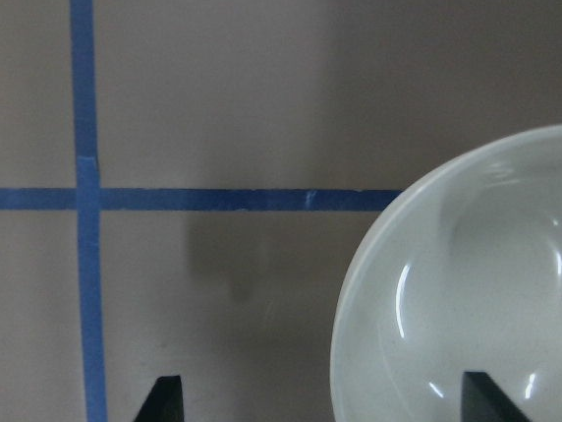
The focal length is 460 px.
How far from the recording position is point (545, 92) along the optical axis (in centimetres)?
20.4

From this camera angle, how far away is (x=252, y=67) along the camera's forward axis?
0.197m

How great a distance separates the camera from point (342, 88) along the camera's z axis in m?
0.200

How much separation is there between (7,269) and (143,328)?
0.065 metres

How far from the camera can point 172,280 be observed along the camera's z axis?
0.207 metres

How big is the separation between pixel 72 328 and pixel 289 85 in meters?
0.147

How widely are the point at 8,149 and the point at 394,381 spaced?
0.198m

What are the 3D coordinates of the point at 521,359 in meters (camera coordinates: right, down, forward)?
(0.112, 0.070, 0.211)

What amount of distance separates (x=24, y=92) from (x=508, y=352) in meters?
0.245

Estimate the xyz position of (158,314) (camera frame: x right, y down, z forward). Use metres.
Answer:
(-0.056, 0.047, 0.209)

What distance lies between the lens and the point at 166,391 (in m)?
0.132

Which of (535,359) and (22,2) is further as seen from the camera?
(535,359)

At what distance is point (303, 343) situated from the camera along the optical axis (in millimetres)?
214

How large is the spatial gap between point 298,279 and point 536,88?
0.450 feet

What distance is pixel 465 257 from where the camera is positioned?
0.664 feet

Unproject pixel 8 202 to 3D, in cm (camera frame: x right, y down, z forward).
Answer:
(-11.9, -0.4, 19.9)

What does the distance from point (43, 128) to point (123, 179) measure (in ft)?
0.127

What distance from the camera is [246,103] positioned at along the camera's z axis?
19.9cm

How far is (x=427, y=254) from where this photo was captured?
20.1 cm
